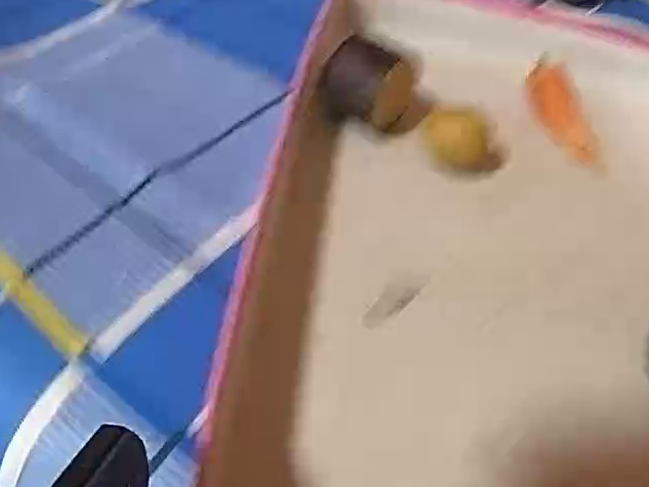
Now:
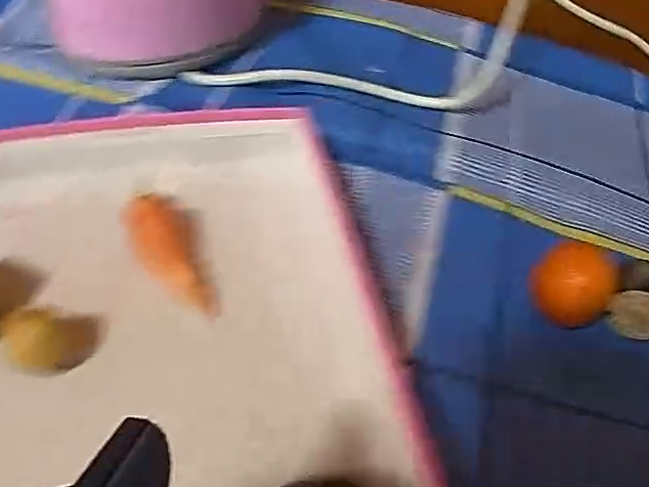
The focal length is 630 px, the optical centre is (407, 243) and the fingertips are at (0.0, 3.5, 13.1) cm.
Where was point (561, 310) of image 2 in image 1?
out of view
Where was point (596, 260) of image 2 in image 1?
out of view
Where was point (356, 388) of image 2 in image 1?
out of view
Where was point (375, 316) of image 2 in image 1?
out of view
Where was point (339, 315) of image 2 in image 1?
out of view
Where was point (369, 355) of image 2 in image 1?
out of view
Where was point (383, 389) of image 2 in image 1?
out of view
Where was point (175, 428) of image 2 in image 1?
[576, 242]
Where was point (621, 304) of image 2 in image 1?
out of view
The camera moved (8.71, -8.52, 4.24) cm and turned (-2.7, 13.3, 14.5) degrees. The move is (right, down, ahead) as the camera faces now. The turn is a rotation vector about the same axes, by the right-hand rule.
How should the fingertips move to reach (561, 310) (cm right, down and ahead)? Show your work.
In image 1: out of view, so can't triangulate
Depth ≈ 26.8 cm
Right of the camera ≈ 6.7 cm
Down from the camera ≈ 2.9 cm
From the fingertips = (right, down, depth) − fingertips = (6.7, 2.9, 26.8) − (0.0, 3.5, 13.1) = (6.7, -0.6, 13.7) cm
Would closing now pinch that exact spot? no
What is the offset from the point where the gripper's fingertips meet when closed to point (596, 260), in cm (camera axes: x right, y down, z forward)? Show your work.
In image 1: out of view, so can't triangulate
Depth ≈ 26.7 cm
Right of the camera ≈ 8.3 cm
Down from the camera ≈ 0.7 cm
From the fingertips = (right, down, depth) − fingertips = (8.3, 0.7, 26.7) − (0.0, 3.5, 13.1) = (8.3, -2.8, 13.6) cm
Would closing now pinch that exact spot? no
